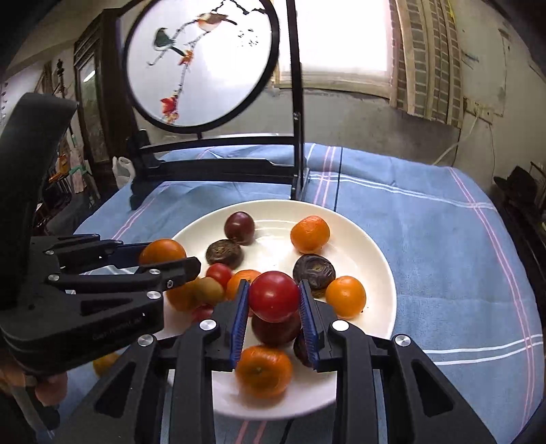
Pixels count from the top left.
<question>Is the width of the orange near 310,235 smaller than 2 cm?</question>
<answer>Nope</answer>
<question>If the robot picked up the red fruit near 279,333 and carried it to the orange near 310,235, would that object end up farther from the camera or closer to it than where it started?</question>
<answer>Farther</answer>
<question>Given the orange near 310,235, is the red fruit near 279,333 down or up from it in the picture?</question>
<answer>Down</answer>
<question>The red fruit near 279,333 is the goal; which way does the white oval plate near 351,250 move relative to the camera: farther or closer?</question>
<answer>Closer</answer>
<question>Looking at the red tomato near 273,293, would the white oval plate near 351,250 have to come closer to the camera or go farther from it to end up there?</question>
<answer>Closer</answer>
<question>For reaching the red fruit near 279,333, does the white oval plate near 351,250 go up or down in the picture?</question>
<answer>Down</answer>
